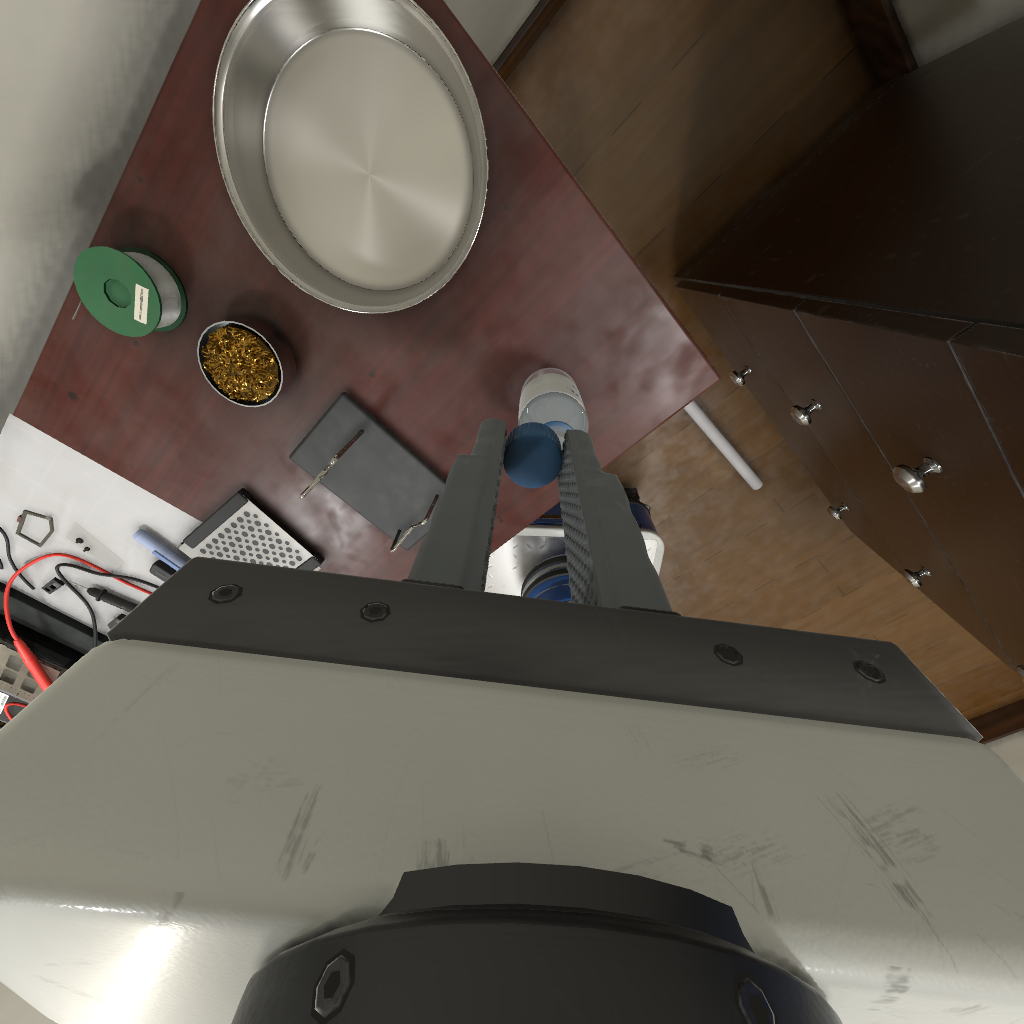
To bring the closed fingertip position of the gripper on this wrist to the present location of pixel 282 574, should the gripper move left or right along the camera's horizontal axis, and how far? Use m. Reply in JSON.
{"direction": "left", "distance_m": 0.049}

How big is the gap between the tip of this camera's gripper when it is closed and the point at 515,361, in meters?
0.15

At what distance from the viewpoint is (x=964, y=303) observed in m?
0.31

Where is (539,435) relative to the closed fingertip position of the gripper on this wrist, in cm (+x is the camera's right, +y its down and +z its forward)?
(0.2, -0.3, -1.9)

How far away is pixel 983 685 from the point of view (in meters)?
1.49

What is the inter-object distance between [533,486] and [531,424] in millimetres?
27

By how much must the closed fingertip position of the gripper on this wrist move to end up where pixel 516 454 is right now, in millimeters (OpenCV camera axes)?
(-8, 4, -15)

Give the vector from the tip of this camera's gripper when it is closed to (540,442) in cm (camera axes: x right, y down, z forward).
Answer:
(0.2, 0.0, -1.8)

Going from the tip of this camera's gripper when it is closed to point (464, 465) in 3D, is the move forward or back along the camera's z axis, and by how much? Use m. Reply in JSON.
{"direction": "back", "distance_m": 0.055}

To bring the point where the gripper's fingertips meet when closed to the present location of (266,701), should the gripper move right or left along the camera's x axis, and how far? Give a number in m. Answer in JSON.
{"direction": "left", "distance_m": 0.040}

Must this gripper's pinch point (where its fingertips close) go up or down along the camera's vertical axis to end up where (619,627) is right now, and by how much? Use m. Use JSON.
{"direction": "down", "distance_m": 0.049}

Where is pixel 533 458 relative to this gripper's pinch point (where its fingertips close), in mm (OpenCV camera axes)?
(0, 6, -14)

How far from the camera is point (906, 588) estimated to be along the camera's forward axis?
4.284ft

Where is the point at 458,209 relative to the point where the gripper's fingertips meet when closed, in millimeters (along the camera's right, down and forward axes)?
(-43, -160, 74)

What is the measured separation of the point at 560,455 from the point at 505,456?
2.4 cm

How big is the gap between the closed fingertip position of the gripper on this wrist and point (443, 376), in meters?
0.17

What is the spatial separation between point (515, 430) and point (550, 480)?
0.090ft

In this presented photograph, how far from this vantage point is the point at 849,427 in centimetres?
59.2

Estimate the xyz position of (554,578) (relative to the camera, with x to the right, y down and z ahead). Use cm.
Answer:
(8.4, 13.1, 88.2)

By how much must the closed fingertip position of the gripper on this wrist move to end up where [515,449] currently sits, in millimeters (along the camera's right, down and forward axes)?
(-8, 2, -16)
